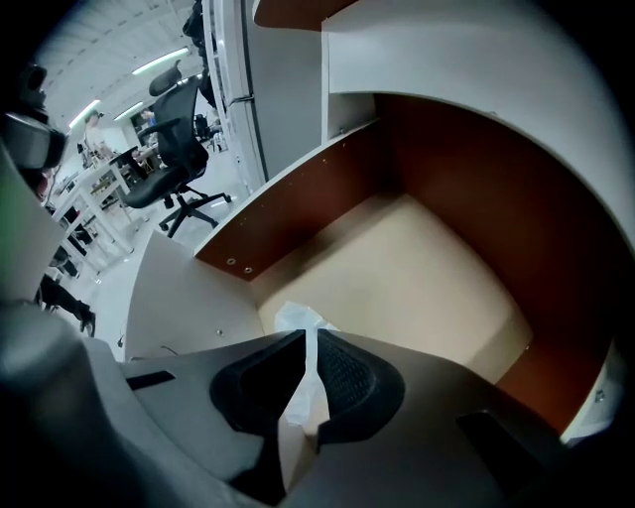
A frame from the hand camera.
**Let me know the depth of the crumpled paper. No need to be exact.**
18 centimeters

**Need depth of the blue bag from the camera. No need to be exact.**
I don't see a blue bag.

**i need the depth for the surface at <205, 253>
No need to be exact.**
16 centimeters

